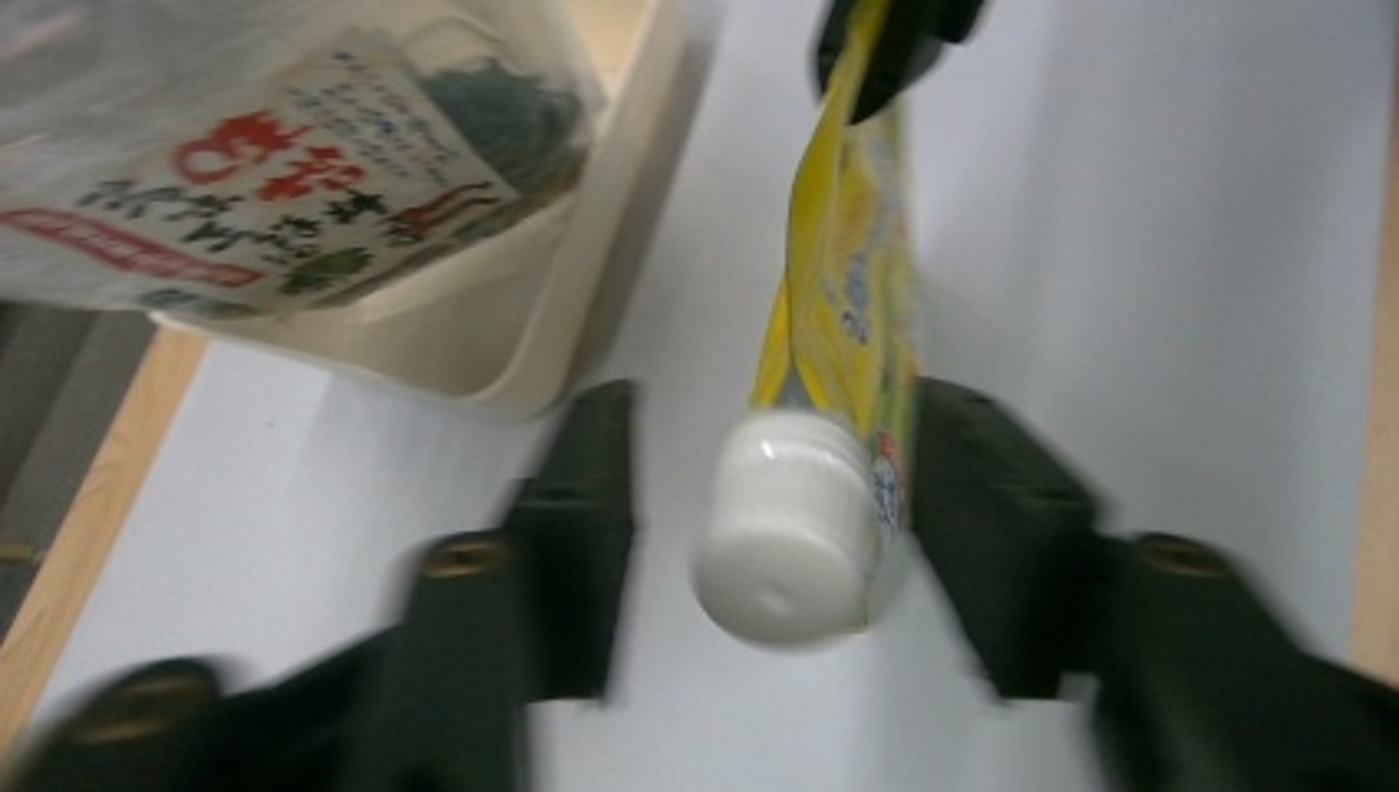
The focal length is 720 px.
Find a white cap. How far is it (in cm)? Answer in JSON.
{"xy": [790, 549], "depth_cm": 7.4}
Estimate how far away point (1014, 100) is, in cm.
29.6
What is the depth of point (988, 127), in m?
0.296
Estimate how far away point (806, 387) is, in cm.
8.9
